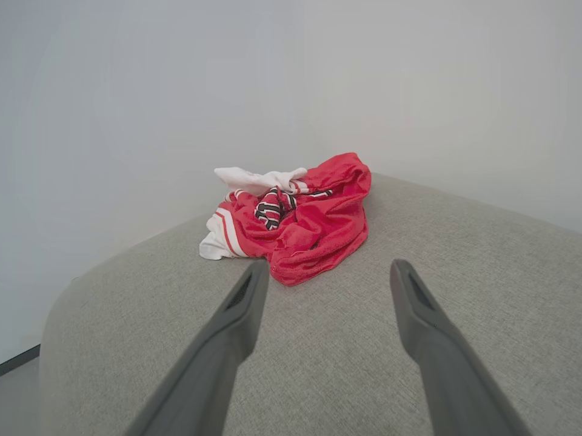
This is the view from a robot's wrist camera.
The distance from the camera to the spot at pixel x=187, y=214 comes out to ninety-three centimetres.
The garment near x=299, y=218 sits thirty-three centimetres from the camera.
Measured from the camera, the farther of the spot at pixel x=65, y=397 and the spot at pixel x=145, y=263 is the spot at pixel x=145, y=263.
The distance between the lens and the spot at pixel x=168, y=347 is twenty-seven centimetres.
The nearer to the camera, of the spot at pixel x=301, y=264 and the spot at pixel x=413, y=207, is the spot at pixel x=301, y=264.
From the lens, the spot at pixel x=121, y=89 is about seventy-five centimetres away.
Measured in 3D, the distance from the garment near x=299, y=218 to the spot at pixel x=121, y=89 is sixty-six centimetres.
